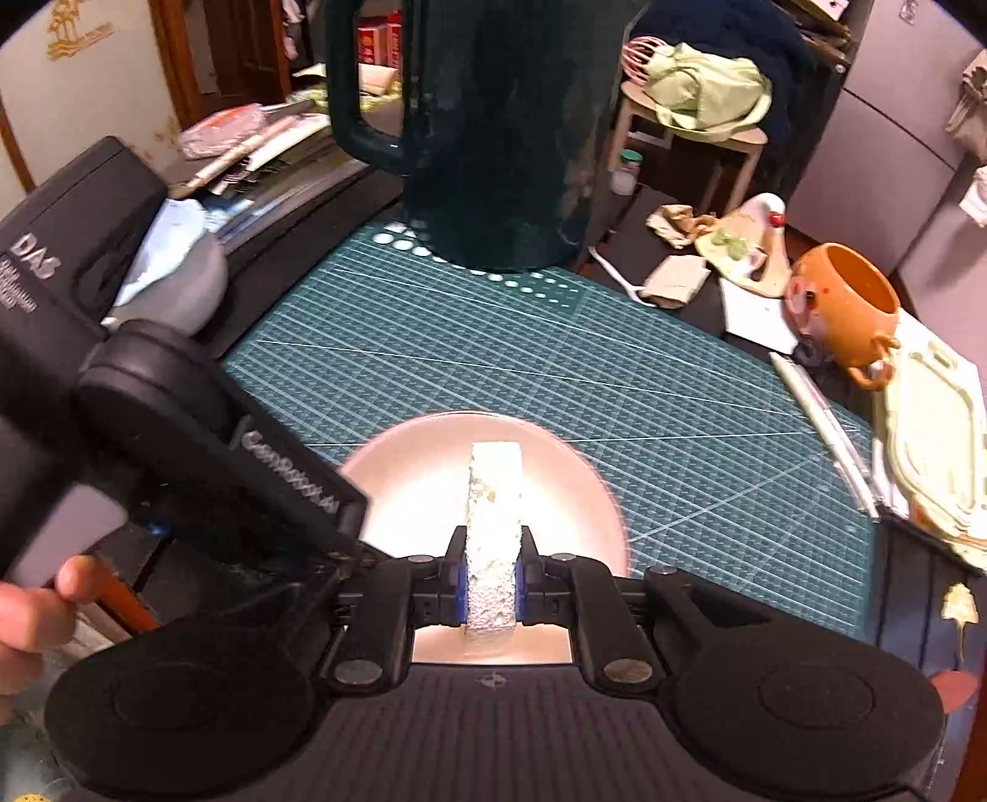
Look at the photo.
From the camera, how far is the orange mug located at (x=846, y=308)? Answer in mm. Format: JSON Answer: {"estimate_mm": 263}
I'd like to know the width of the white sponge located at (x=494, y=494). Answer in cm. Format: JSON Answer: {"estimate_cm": 1.4}
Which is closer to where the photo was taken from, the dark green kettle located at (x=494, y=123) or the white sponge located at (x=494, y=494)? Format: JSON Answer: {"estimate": "white sponge"}
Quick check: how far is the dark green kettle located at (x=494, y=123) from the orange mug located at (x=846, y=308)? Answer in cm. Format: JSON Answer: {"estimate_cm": 28.4}
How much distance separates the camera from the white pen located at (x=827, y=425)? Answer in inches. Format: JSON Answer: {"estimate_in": 10.4}
